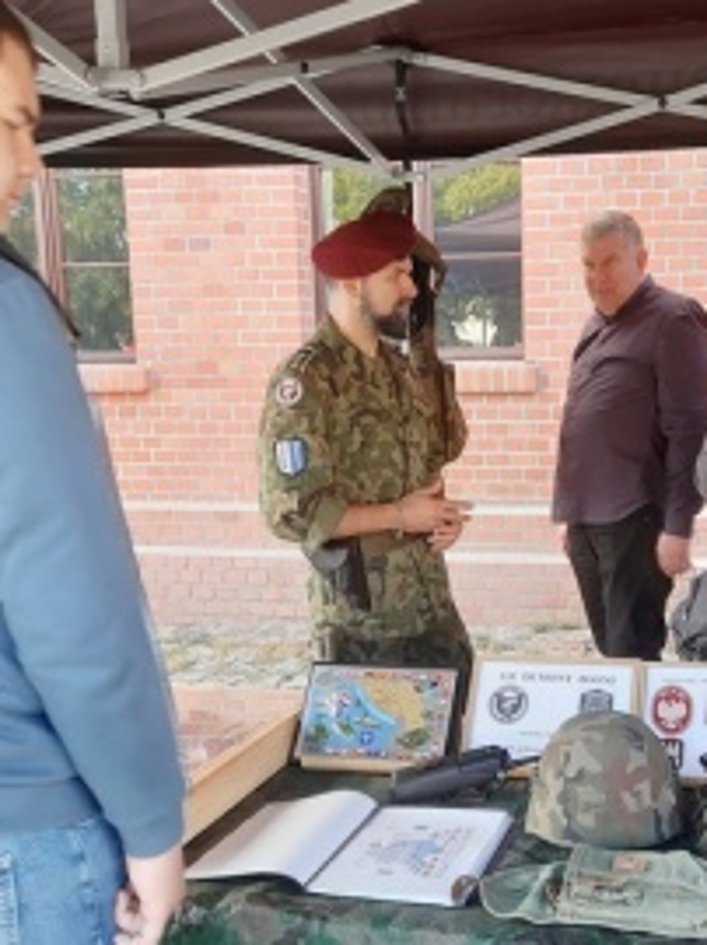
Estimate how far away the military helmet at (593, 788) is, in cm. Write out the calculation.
Endpoints: (530, 779), (678, 780)
True size ~ 23.6 cm
Apparent size = sqrt((678 - 530)**2 + (780 - 779)**2) = 148 px
Focal length ~ 1170 px
Distance = focal length * true size / apparent size = 1170 * 23.6 / 148 = 186.6 cm
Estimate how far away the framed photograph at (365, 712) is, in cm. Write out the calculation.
Endpoints: (299, 716), (452, 722)
True size ~ 30.1 cm
Apparent size = sqrt((452 - 299)**2 + (722 - 716)**2) = 153 px
Distance = focal length * true size / apparent size = 1170 * 30.1 / 153 = 230.2 cm
